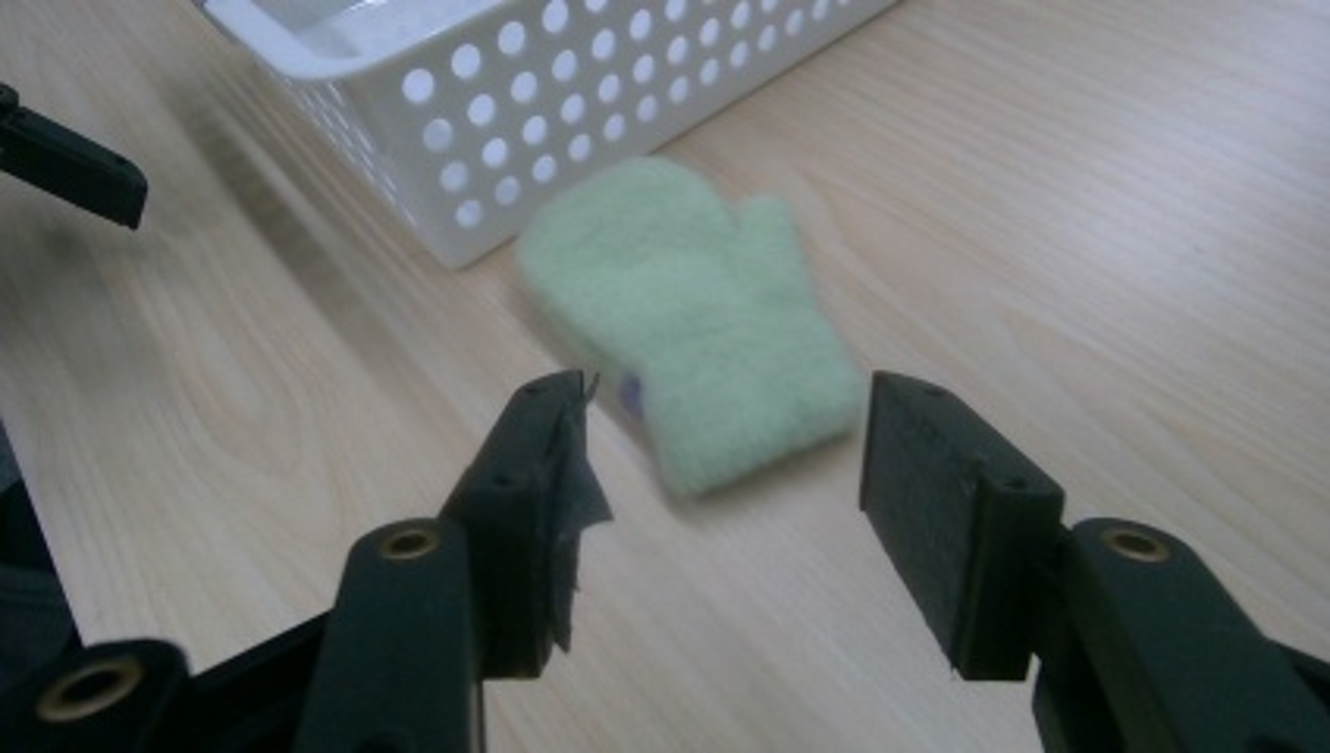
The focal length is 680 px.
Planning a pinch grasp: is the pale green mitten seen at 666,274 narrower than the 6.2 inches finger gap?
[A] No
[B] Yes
B
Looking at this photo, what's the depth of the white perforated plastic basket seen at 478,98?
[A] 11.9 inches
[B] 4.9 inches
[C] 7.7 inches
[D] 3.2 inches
C
